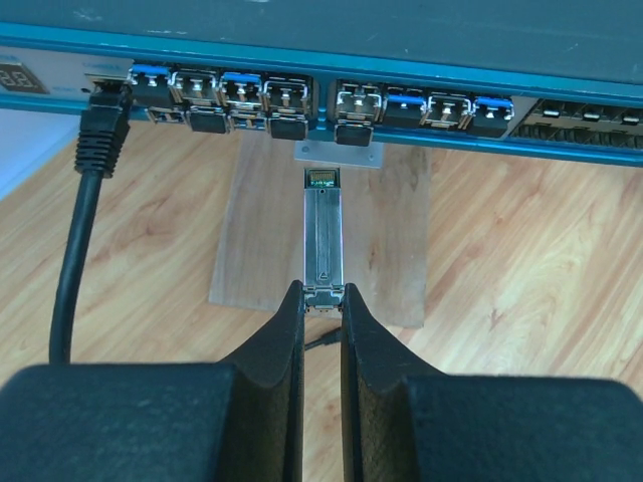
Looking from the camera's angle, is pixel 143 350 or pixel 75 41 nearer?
pixel 75 41

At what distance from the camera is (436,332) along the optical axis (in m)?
0.408

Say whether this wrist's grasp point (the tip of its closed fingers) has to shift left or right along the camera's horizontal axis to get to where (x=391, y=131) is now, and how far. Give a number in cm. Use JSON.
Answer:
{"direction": "right", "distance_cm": 2.6}

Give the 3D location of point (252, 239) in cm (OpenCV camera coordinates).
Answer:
(-8.1, -0.5, 41.9)

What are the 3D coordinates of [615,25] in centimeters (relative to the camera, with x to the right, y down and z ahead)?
(9.3, -7.1, 12.6)

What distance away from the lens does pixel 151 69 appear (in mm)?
121

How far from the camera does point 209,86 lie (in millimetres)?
125

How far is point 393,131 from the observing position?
0.153 m

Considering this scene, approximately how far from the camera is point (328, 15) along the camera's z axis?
122 millimetres

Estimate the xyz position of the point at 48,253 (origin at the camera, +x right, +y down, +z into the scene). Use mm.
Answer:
(-302, 10, 419)

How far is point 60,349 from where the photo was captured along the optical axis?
0.417 feet

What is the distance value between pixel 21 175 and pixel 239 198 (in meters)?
0.254

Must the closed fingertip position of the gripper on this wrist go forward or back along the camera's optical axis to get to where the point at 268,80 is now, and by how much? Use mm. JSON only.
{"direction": "back", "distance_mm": 26}

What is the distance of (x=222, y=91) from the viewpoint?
0.409 feet

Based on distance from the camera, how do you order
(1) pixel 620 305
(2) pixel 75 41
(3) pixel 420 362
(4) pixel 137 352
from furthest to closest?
1. (1) pixel 620 305
2. (4) pixel 137 352
3. (2) pixel 75 41
4. (3) pixel 420 362

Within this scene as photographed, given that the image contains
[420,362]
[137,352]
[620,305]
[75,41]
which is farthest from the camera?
[620,305]

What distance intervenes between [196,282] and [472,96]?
1.166ft

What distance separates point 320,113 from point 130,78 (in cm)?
6.2

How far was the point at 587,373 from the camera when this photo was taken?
401 mm

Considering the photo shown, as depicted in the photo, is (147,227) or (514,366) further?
(147,227)

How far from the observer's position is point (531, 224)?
0.446 meters

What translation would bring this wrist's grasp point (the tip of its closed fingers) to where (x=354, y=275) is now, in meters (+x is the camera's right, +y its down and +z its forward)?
(0.028, 0.013, 0.261)

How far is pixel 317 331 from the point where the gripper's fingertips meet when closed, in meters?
0.264

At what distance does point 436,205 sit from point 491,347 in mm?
165

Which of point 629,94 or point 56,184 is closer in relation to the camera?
point 629,94

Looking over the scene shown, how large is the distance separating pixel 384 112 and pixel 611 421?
0.359ft

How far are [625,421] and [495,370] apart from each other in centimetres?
41.3
